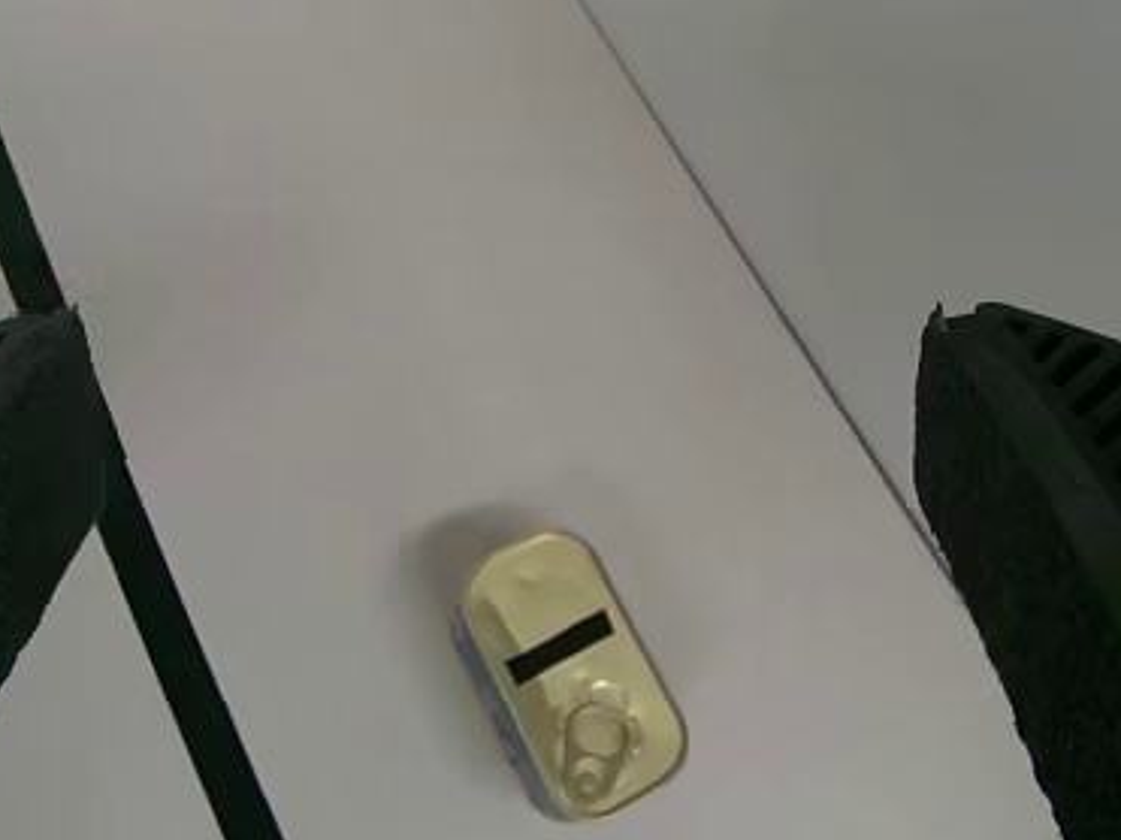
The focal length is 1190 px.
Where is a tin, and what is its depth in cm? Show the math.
Position in the image: (569, 675)
Edges: (501, 547), (630, 804)
Size in the image = sqrt((630 - 501)^2 + (804 - 547)^2) = 288 px
Real size ≈ 10.1 cm
Depth = focal length * real size / size in the image = 1190 * 10.1 / 288 = 41.7 cm
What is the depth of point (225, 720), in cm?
43.8
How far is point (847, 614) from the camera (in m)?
0.521
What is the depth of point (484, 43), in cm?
62.9
